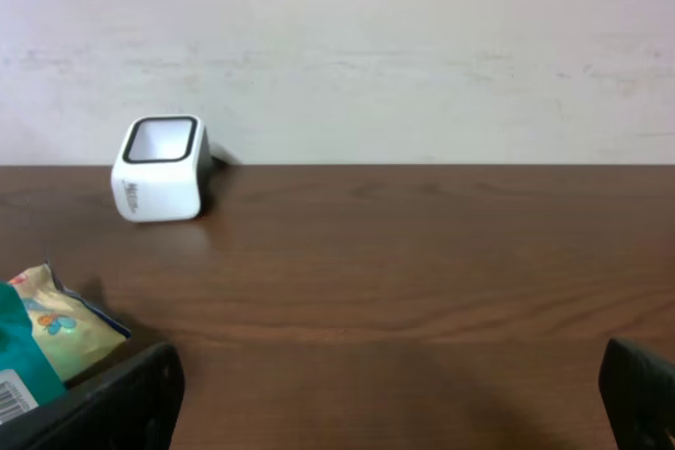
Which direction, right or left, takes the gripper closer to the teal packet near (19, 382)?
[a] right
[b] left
[b]
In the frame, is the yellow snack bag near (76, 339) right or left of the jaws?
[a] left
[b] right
[a]
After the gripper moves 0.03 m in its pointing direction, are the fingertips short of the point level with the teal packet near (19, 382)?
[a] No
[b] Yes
[b]
